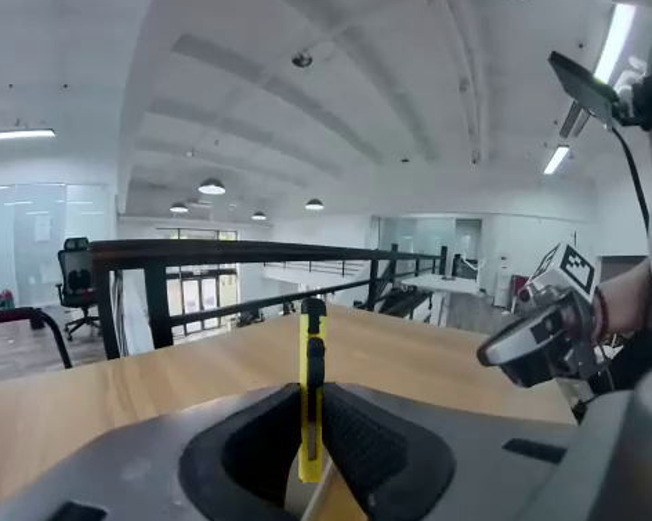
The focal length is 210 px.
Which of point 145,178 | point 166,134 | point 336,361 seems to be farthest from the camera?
point 145,178

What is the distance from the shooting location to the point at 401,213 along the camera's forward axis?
239.50 inches

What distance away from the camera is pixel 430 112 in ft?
10.711

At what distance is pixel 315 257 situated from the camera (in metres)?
1.029

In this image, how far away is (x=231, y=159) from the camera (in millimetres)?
5120

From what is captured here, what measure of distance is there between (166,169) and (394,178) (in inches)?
262.49

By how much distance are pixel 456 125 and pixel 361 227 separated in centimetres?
399.6

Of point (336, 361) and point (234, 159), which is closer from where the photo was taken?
point (336, 361)

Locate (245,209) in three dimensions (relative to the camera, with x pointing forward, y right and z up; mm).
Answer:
(7847, -3158, 2075)

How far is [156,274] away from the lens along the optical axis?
1.593ft

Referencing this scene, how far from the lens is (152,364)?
0.330 meters

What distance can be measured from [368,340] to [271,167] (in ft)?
21.156

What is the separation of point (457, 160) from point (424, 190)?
3.929 ft

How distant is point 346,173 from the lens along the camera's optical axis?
665.3cm

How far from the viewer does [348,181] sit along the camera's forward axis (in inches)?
262.17

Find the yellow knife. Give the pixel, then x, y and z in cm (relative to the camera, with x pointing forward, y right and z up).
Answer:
(308, 393), at (10.0, -0.8, -7.2)

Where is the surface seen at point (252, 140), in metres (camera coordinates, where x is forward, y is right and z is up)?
(4.260, -1.608, 2.754)

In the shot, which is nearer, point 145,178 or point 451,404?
point 451,404
